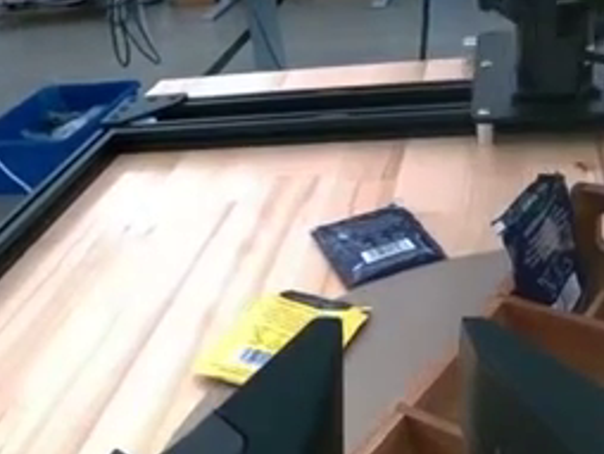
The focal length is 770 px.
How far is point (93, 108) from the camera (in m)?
2.959
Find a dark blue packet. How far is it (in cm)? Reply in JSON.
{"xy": [379, 243], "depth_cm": 46.4}
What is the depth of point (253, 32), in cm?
221.8
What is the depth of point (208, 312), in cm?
43.4
